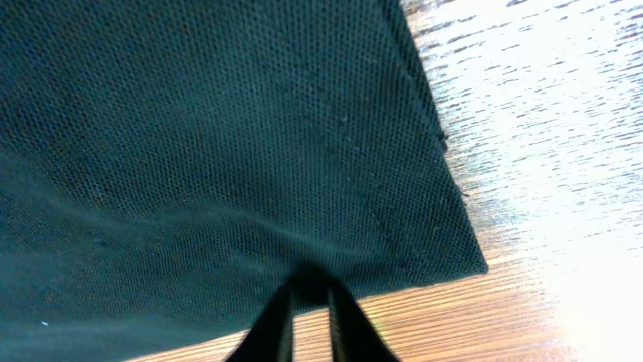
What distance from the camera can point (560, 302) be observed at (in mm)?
151

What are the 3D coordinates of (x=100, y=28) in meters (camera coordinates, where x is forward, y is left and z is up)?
(0.049, 0.033, 0.023)

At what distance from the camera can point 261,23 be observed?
0.163 feet

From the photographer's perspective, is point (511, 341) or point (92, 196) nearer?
point (92, 196)

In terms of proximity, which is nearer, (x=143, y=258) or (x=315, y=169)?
(x=315, y=169)

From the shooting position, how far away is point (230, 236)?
0.276 feet

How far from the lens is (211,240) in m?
0.085

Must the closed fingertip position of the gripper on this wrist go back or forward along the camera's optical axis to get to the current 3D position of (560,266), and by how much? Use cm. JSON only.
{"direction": "forward", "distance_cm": 3.0}

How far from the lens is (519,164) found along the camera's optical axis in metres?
0.081

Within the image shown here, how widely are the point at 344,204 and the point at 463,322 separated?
4.90 inches

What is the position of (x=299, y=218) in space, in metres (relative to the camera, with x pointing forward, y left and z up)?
(0.077, 0.004, -0.009)

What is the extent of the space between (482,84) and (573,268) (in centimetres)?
10.8

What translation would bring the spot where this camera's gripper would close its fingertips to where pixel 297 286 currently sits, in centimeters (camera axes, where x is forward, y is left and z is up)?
(0.4, 0.6, 0.3)

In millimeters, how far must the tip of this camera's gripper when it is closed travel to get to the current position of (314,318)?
53

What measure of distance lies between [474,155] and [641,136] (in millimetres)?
40

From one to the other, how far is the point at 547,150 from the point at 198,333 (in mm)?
124

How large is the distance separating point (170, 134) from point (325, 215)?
1.48 inches

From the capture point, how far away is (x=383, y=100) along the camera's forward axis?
0.059 metres

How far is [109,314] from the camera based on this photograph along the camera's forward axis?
0.106 metres

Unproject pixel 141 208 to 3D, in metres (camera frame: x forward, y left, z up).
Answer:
(0.074, 0.040, -0.007)

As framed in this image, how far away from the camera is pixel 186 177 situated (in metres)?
0.069

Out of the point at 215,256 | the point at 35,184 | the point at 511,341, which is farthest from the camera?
the point at 511,341

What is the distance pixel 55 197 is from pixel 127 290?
0.134ft

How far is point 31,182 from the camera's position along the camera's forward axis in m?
0.067

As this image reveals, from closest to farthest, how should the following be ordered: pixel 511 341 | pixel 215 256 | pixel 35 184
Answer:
pixel 35 184 → pixel 215 256 → pixel 511 341

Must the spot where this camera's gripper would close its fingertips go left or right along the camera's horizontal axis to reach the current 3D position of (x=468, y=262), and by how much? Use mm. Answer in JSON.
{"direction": "right", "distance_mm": 42}

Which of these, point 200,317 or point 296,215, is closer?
point 296,215
